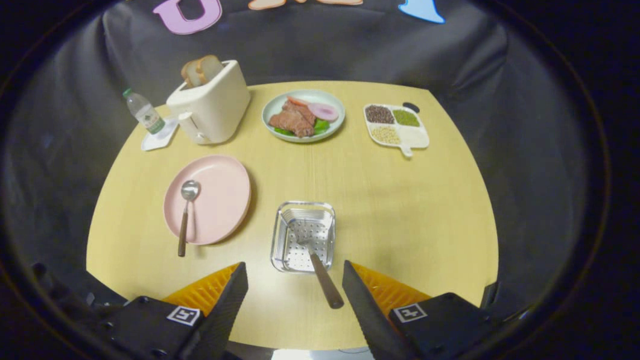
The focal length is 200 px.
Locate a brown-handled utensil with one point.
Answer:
(324,278)

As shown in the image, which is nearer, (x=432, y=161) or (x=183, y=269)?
(x=183, y=269)

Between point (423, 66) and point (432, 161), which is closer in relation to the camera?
point (432, 161)

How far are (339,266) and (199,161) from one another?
0.385 metres

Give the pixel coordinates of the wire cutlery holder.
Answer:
[304,236]

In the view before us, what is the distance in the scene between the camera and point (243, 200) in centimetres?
35.8

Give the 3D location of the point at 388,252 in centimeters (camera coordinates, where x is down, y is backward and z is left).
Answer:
(14.6, -31.6, -12.6)

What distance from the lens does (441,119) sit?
50.7 centimetres

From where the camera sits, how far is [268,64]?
0.569 meters

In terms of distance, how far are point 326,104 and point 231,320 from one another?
0.543 meters

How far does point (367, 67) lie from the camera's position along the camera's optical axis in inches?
22.32

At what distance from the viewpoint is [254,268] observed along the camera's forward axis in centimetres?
29.5

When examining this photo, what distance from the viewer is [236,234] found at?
1.072ft

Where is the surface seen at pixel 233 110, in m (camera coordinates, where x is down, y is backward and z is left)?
(-0.202, -0.426, 0.208)

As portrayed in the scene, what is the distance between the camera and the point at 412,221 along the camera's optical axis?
348mm

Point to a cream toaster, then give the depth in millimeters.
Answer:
(213,110), 351 millimeters

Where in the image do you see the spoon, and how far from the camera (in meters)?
(187, 214), 0.314 meters

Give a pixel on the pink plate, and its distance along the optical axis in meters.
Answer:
(215, 197), 0.362 meters

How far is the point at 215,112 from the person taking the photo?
0.359 metres

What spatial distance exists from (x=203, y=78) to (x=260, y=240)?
424 mm

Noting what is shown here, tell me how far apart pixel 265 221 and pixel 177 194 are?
0.220m

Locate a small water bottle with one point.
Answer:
(145, 112)

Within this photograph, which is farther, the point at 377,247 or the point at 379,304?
the point at 377,247
